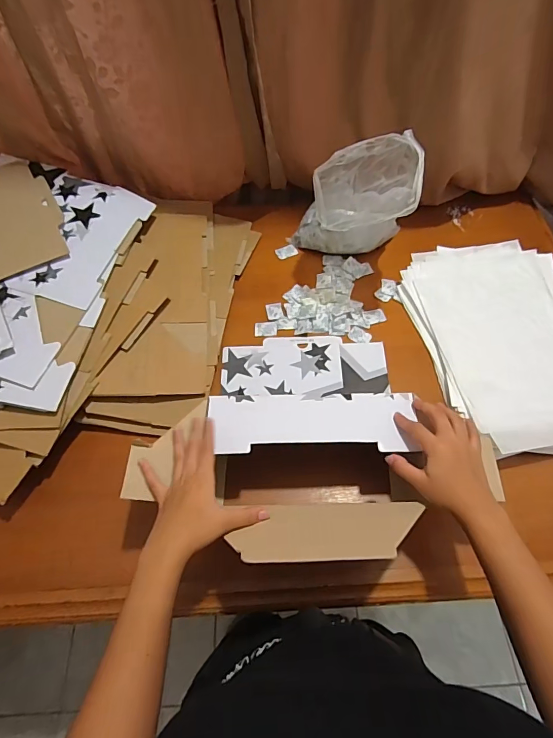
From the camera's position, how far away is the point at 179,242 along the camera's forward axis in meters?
0.779

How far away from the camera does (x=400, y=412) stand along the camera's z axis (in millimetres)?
532

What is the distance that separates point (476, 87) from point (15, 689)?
5.783 ft

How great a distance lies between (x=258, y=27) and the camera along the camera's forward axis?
0.588 m

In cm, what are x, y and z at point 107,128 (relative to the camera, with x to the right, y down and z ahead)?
(-30.4, -43.1, 72.7)

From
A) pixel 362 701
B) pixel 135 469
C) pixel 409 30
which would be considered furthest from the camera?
pixel 409 30

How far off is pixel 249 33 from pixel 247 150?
224 mm

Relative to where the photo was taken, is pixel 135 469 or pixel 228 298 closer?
pixel 135 469

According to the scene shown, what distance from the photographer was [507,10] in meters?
0.567

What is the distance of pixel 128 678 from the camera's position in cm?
33.7

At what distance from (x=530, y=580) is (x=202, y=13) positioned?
0.819 m

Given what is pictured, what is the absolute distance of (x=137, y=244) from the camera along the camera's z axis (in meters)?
0.743

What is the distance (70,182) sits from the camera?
77.0 centimetres

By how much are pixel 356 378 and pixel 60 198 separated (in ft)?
2.059

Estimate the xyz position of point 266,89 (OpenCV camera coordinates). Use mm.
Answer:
(-17, -466, 678)

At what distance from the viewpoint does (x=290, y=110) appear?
720 mm

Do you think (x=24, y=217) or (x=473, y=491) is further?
(x=24, y=217)

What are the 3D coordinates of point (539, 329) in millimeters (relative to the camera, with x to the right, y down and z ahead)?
(451, -68, 694)

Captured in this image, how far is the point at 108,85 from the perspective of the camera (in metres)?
0.654

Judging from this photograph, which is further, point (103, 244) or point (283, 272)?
point (283, 272)

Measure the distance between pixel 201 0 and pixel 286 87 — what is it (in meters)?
0.172

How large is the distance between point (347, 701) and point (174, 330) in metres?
0.543

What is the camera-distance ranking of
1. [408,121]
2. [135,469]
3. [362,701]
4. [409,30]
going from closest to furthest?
1. [362,701]
2. [135,469]
3. [409,30]
4. [408,121]
